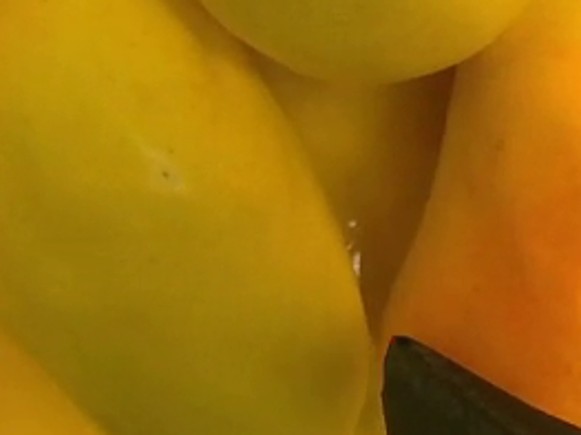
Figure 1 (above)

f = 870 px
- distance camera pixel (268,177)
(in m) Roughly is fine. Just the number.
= 0.14
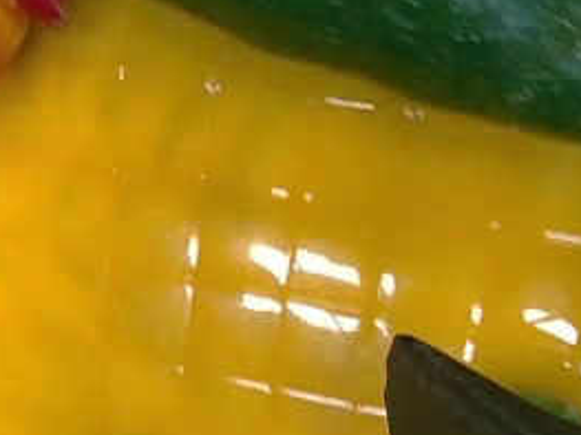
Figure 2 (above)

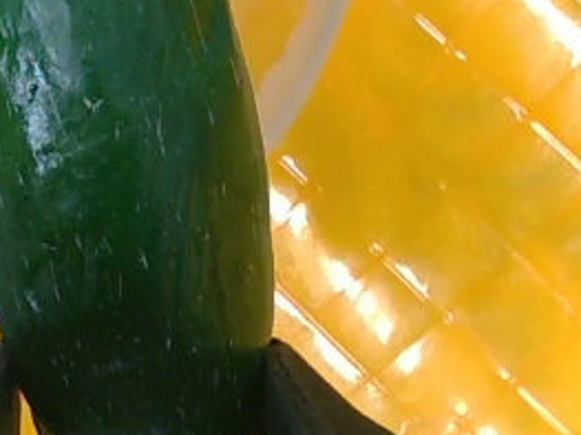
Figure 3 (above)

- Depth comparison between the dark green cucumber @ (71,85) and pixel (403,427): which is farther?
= pixel (403,427)
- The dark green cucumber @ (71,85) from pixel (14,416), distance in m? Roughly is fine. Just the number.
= 0.05
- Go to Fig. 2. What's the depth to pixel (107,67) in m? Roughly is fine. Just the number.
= 0.24
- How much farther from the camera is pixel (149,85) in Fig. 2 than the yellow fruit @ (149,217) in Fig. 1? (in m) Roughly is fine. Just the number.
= 0.10
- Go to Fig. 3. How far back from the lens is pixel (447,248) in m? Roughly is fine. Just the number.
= 0.25
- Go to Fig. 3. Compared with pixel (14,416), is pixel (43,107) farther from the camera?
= Nope
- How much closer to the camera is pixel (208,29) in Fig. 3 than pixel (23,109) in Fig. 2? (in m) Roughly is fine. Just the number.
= 0.13
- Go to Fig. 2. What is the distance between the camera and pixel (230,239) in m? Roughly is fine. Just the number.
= 0.24
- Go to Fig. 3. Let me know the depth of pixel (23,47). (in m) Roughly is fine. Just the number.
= 0.10
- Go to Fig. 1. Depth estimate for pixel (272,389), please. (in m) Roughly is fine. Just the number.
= 0.15
